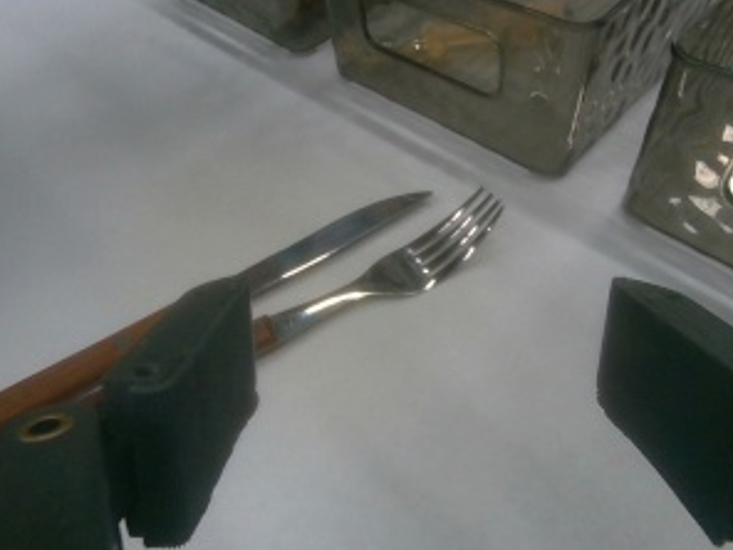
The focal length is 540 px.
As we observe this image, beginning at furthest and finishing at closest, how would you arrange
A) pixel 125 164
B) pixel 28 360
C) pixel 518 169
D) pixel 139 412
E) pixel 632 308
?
pixel 125 164
pixel 518 169
pixel 28 360
pixel 632 308
pixel 139 412

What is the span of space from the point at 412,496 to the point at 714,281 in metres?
0.144

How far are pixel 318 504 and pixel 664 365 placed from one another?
12.7cm

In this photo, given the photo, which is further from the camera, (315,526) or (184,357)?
(315,526)

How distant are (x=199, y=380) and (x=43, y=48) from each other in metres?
0.397

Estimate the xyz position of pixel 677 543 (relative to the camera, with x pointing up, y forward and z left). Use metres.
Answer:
(-0.080, 0.156, -0.092)

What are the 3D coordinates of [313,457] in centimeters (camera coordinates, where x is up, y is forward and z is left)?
(-6.2, 18.5, 1.8)

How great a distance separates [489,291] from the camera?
21.7 cm

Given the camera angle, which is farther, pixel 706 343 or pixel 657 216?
pixel 657 216

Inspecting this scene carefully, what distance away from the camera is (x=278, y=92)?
0.314 metres

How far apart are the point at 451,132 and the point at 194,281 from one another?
147 mm

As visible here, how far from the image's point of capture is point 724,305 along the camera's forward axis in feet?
0.658

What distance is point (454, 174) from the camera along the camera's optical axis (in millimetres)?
258

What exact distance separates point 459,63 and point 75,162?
221 mm

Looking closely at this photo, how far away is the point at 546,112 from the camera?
223mm

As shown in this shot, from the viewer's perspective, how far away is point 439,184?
0.838 ft

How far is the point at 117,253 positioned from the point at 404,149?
147mm

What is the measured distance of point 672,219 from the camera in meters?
0.214

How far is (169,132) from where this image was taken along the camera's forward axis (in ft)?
0.993

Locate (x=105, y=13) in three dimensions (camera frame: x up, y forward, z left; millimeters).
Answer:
(191, 394, 191)

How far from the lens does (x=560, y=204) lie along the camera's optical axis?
9.45 inches

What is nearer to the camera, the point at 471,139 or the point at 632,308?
the point at 632,308

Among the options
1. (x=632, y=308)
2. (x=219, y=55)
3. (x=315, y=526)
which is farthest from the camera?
(x=219, y=55)
